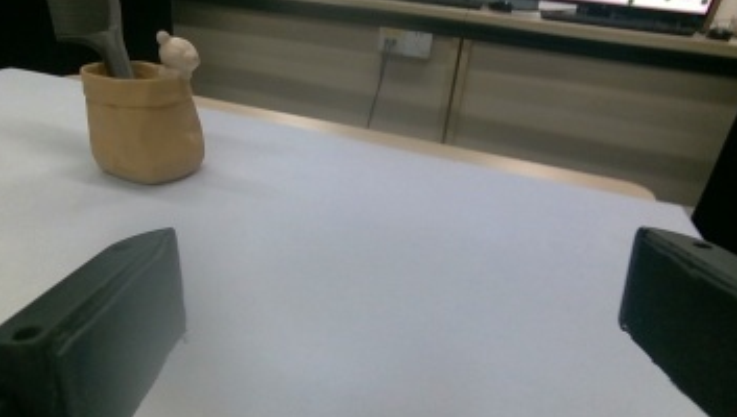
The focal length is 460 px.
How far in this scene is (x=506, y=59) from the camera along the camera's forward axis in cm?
140.5

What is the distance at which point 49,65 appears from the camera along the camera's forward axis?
991 millimetres

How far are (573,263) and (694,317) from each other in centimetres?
23.7

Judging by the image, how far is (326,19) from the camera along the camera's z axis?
59.77 inches

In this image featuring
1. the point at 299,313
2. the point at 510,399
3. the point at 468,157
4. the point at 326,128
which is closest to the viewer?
the point at 510,399

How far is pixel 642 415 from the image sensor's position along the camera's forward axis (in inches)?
7.65

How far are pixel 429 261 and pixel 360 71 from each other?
1.377 meters

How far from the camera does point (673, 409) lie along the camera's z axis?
199 millimetres

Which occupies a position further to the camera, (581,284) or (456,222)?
(456,222)

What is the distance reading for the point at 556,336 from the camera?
23.2 cm

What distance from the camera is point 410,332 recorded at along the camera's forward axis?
0.741 feet

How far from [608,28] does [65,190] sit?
4.449ft

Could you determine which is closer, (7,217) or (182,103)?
(7,217)

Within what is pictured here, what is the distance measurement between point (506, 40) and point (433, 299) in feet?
4.265

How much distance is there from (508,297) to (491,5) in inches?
61.42

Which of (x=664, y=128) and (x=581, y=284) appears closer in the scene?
(x=581, y=284)

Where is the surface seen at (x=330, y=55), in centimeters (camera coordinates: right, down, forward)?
(-13.1, -53.1, 157.2)

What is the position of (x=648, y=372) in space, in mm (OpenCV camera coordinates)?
(134, 78, 217)

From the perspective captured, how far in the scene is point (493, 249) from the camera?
11.89 inches

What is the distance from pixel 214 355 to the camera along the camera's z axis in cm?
20.2

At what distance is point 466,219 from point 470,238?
25 mm

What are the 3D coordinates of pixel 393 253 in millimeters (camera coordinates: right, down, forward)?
(16, 28, 287)

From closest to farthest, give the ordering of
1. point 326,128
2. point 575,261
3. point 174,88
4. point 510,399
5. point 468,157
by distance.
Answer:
point 510,399
point 575,261
point 174,88
point 468,157
point 326,128
